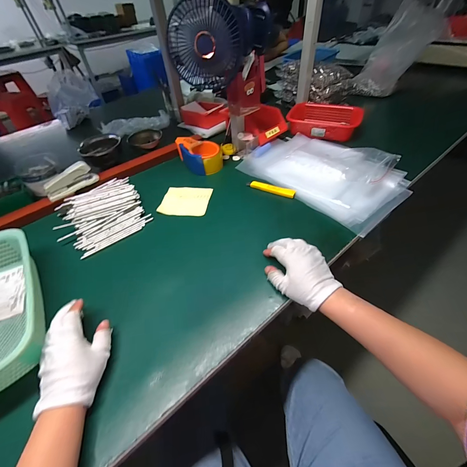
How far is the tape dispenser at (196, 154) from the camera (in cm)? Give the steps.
Edge pixels: (179, 155), (222, 155)
True size across the line of sight ≈ 12.5 cm
Apparent size = 222 − 179 = 43 px
Focal length ≈ 240 px
Depth = focal length × true size / apparent size = 240 × 12.5 / 43 = 69.8 cm
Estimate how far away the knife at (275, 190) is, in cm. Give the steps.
Edge pixels: (249, 183), (295, 195)
True size across the line of sight ≈ 11.8 cm
Apparent size = √((295 − 249)² + (195 − 183)²) = 48 px
Depth = focal length × true size / apparent size = 240 × 11.8 / 48 = 59.0 cm
